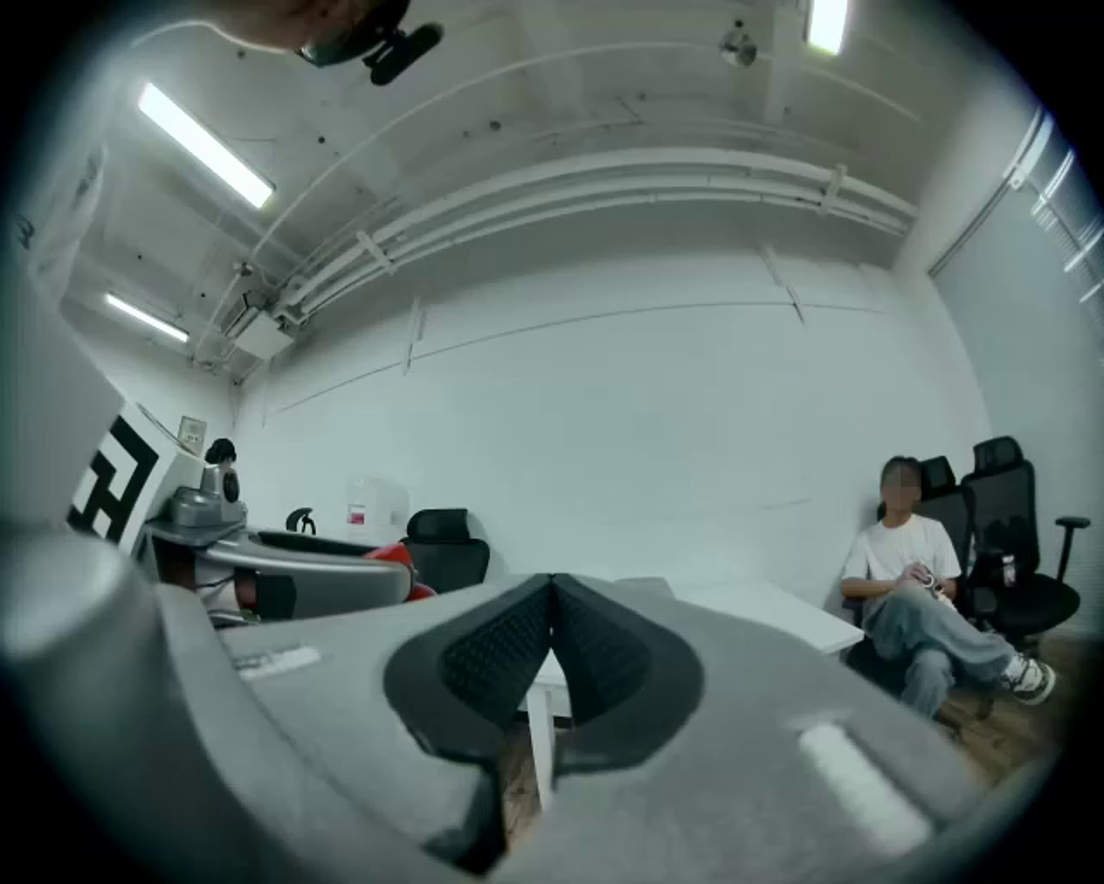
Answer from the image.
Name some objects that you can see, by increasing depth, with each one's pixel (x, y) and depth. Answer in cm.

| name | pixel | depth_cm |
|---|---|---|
| red cloth | [397, 553] | 12.6 |
| black office chair | [445, 558] | 113.4 |
| white plastic container | [373, 517] | 119.6 |

